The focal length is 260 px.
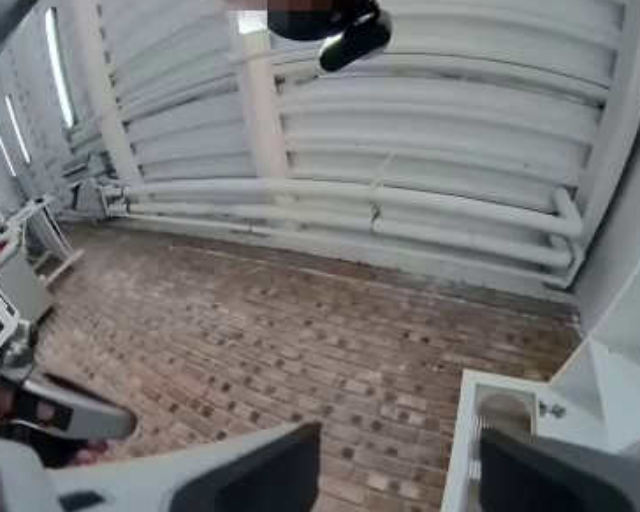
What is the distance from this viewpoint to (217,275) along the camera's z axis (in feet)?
5.471

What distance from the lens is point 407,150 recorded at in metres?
1.400

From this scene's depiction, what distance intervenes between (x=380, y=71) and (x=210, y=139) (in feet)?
4.456

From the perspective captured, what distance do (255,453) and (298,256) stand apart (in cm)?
163.3

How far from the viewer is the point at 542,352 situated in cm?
81.0

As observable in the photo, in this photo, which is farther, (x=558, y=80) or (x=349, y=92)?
(x=349, y=92)

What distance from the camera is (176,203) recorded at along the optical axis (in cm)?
205.2

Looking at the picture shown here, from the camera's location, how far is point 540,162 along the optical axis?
1055mm

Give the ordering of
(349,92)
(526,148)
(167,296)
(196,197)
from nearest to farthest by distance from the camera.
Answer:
1. (526,148)
2. (349,92)
3. (167,296)
4. (196,197)

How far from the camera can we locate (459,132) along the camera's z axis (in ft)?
4.020

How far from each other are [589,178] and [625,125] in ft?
1.061

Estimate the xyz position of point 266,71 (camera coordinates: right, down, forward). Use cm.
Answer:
(-36.3, -108.0, 150.1)

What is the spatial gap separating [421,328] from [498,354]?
359 mm

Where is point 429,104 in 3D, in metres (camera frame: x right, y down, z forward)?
(0.511, -0.799, 1.222)

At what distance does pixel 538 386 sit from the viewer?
593 mm

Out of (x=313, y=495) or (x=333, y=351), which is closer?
(x=313, y=495)

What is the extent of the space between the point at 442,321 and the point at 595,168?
3.599 feet

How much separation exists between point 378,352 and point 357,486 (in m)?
0.512

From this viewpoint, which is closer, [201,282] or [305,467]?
[305,467]

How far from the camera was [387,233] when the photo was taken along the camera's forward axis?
1.281 m

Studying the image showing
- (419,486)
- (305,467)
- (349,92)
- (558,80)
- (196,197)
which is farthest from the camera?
(196,197)

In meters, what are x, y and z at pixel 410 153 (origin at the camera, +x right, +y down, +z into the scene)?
(0.470, -0.579, 1.393)

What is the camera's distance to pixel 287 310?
1308mm
